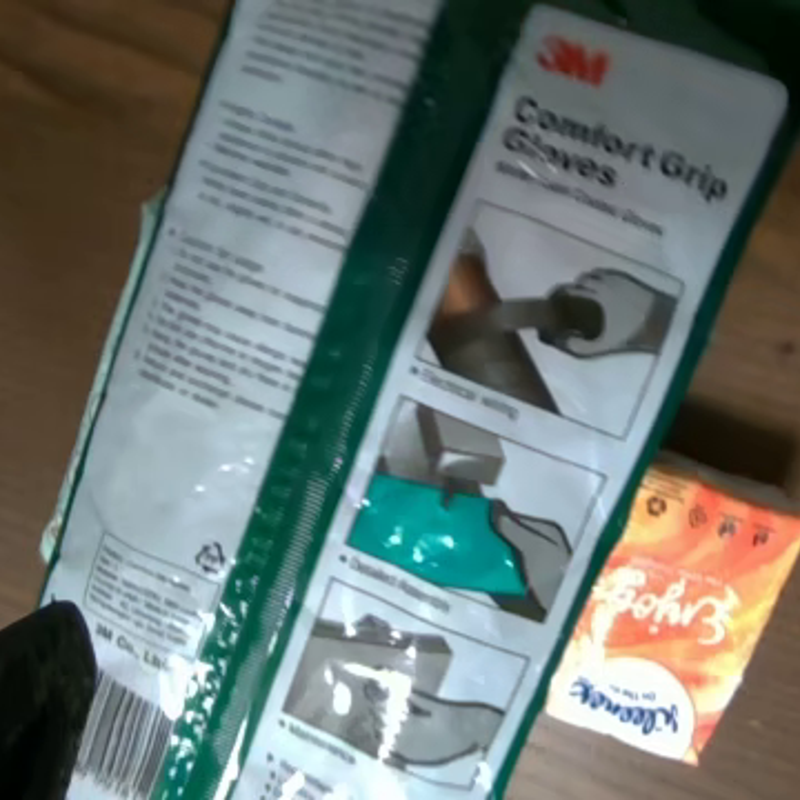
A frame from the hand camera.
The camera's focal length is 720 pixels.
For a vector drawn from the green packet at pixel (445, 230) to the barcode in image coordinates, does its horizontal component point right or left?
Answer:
Left.
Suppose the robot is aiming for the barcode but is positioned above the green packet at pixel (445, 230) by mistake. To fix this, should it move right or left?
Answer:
Left.
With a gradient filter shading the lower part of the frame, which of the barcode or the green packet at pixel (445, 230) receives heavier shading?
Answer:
The barcode.
